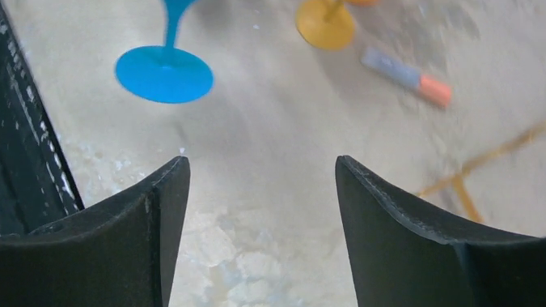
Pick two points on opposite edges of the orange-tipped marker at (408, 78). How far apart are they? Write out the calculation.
Real span ≈ 11.4 cm
Opposite edges: (363, 56), (450, 99)
Apparent span = √((450 − 363)² + (99 − 56)²) = 97 px
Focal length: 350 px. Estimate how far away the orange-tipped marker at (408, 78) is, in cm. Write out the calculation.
Depth = focal length × real span / apparent span = 350 × 11.4 / 97 = 41.1 cm
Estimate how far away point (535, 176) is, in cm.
42.2
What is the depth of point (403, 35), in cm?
44.7
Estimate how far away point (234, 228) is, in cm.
32.9
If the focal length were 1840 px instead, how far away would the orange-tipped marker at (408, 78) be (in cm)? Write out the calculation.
Depth = focal length × real span / apparent span = 1840 × 11.4 / 97 = 216.2 cm
